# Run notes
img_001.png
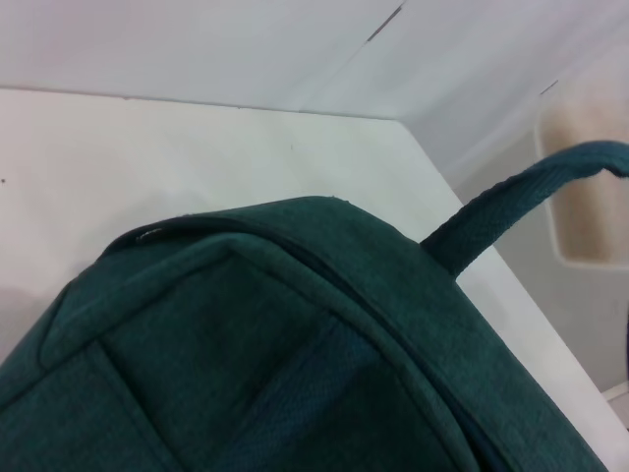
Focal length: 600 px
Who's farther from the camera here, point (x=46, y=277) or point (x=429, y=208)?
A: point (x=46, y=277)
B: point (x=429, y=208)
B
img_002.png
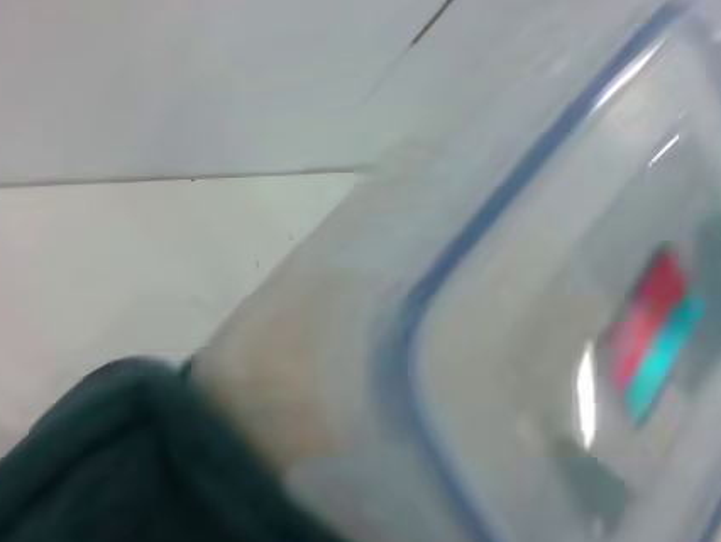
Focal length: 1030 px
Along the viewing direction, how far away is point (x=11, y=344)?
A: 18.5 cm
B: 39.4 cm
B
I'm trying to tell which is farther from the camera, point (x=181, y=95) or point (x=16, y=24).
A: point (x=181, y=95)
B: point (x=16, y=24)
A
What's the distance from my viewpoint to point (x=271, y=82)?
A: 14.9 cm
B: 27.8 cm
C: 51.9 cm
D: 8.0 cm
C
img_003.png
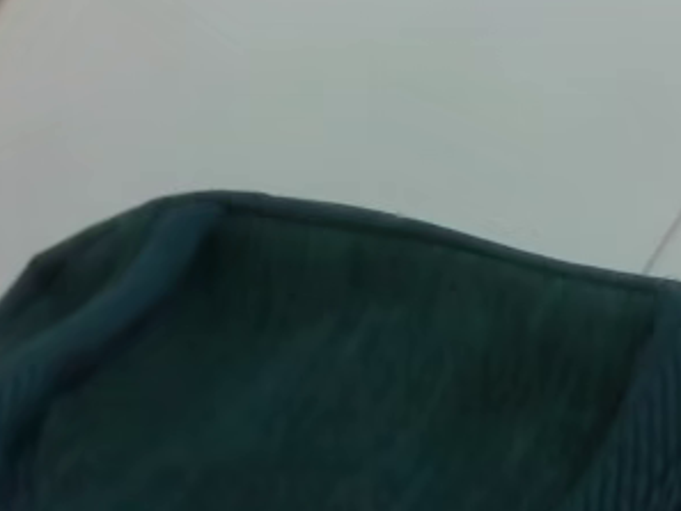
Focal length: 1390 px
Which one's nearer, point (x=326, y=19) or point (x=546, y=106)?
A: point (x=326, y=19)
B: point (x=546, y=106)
A
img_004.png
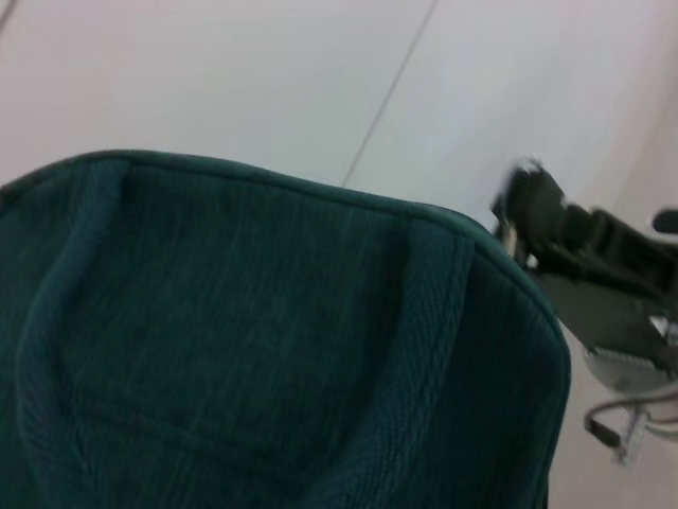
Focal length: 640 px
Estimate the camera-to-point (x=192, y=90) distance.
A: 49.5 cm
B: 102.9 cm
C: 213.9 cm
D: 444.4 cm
A
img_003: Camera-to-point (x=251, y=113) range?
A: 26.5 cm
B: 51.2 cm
B
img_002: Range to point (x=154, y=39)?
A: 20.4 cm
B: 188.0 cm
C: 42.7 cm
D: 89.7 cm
C
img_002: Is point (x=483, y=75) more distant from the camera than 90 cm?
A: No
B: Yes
A
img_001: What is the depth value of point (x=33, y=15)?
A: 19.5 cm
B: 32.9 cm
B
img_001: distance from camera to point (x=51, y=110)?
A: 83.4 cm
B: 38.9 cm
B
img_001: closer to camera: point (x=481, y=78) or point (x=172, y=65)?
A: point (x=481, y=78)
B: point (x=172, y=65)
B
